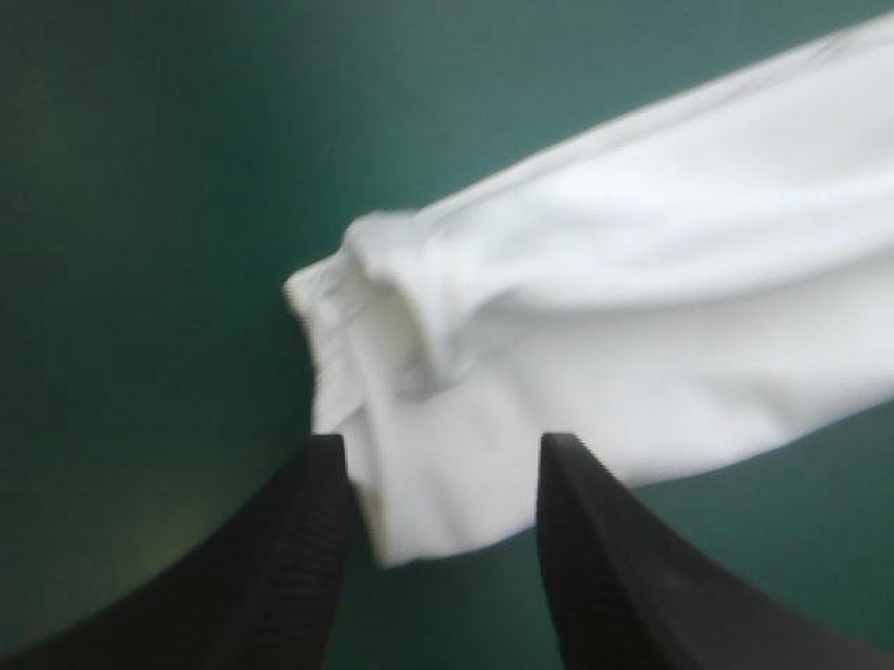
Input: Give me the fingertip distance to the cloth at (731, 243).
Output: 16.6 cm
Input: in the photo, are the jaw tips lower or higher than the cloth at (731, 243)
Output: lower
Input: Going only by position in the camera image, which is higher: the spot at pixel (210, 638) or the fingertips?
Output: the fingertips
